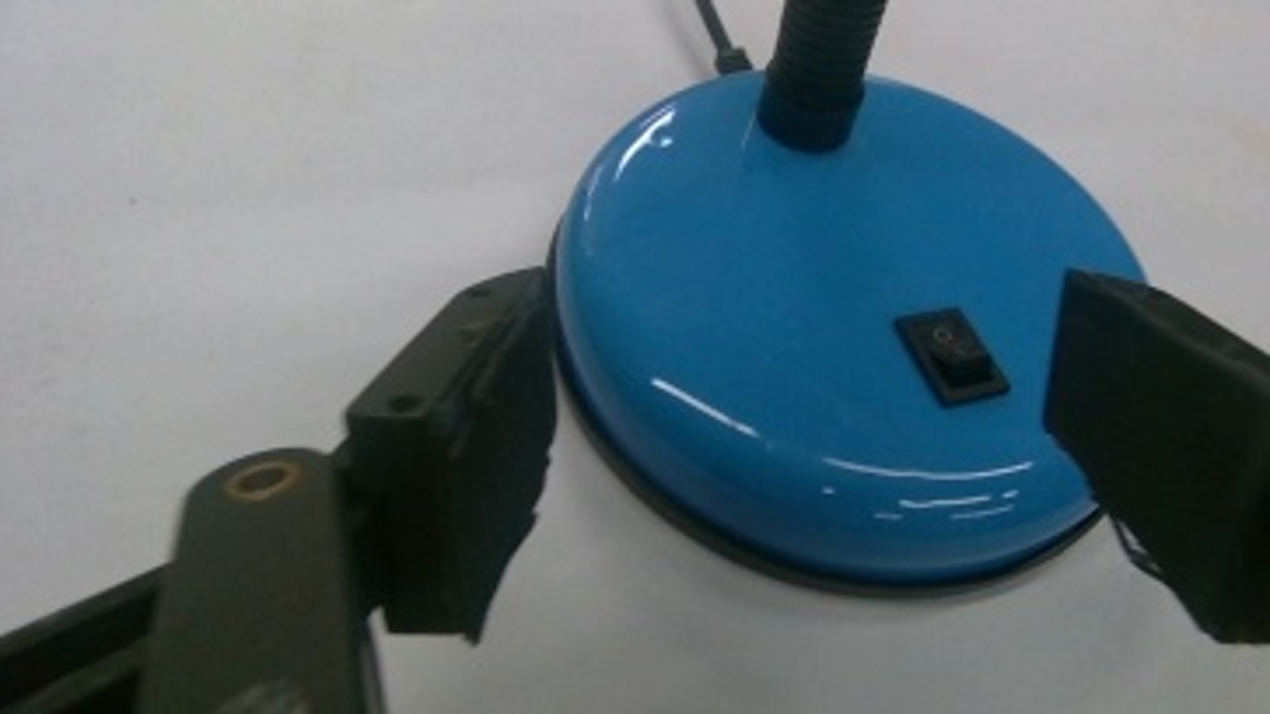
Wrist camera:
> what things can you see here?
there's a blue lamp base with a black switch and a ridged black neck, a dark cord, a white surface, and the black gripper jaws.
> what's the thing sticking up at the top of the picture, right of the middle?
it's a ridged black neck, like the bendy stem of a desk lamp.
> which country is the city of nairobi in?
kenya
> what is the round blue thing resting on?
a white surface
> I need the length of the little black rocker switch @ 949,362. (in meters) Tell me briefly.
0.020 metres or so.
